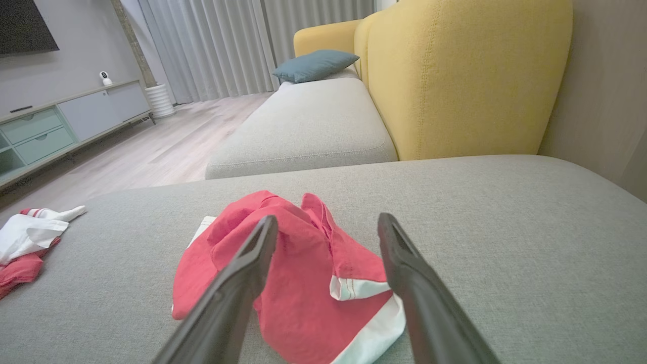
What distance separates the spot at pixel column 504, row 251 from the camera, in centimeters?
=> 27 cm
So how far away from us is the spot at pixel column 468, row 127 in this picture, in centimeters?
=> 54 cm
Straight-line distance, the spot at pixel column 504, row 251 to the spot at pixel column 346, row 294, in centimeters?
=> 19 cm
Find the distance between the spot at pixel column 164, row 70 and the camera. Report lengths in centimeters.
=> 355 cm
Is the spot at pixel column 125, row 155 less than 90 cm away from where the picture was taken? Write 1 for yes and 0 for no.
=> 0
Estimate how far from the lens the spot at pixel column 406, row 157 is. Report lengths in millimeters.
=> 662 mm
